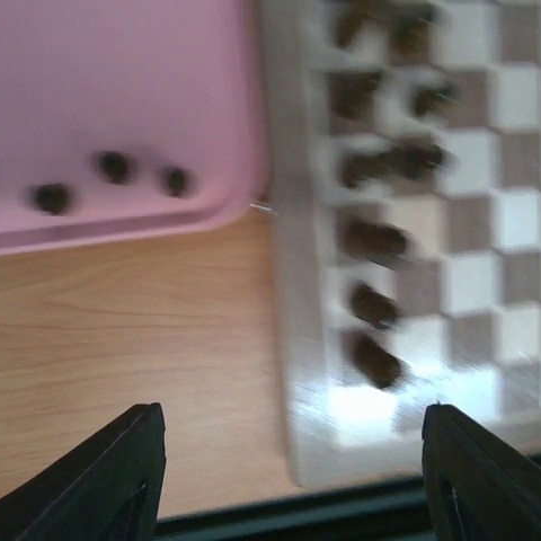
[INFO] gripper translation to the pink tray at 45,85: 11.5 centimeters left / 6.5 centimeters up / 14.6 centimeters forward
[INFO] sideways offset of the square checkered wooden board at 524,286 from fingertips: 12.2 centimeters right
[INFO] the dark pawn at 371,307 sideways correction: 3.2 centimeters right
[INFO] the square checkered wooden board at 524,286 forward distance from tips along the approach axis: 13.7 centimeters
[INFO] fingertip plane to the dark pawn at 371,307: 8.8 centimeters
